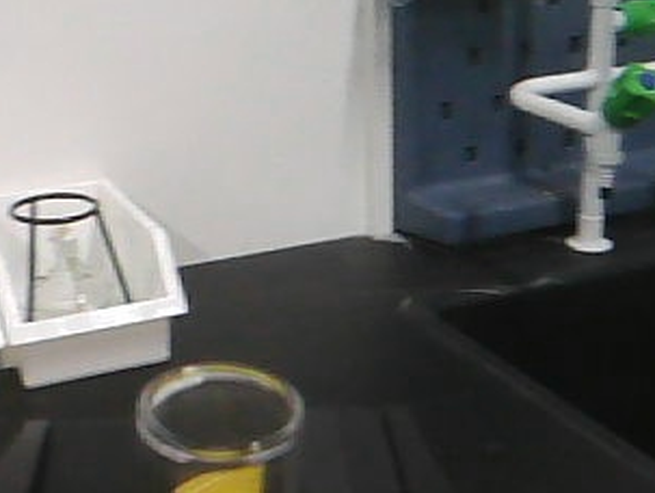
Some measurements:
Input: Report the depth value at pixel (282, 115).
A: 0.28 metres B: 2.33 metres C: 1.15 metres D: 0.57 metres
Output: C
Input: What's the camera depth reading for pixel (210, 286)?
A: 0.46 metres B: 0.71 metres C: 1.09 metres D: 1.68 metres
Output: C
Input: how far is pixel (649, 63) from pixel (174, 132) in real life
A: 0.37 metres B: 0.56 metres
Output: B
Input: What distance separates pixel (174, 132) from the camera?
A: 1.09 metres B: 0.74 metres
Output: A
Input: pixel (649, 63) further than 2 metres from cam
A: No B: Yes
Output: A
